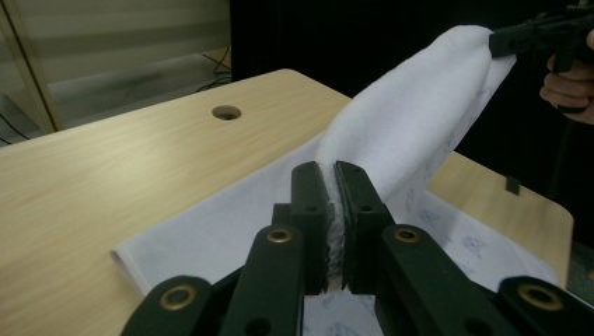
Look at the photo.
the point at <25, 262> depth from viewpoint (cm) = 27.2
the point at <561, 91>–the point at <25, 262> distance (cm) = 57.9
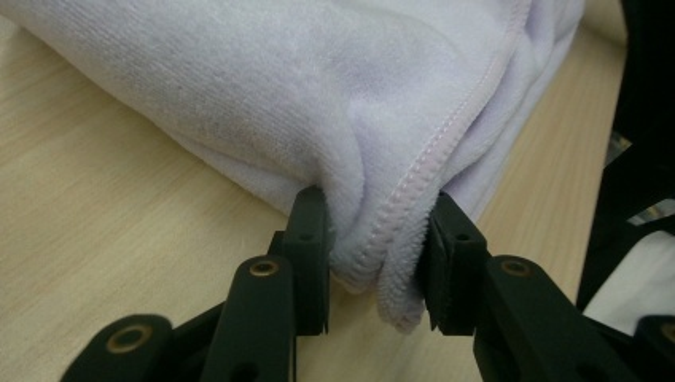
the point at <577, 40> depth from viewpoint (cm) = 25.0
the point at <81, 35>–the point at <37, 323> distance (cm) = 7.5
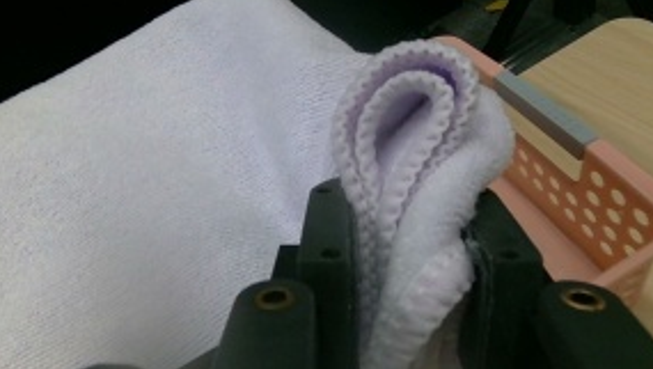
the point at <177, 349> depth from viewpoint (cm) = 12.5
the point at <480, 101>–the point at <136, 163> distance (cm) = 10.9
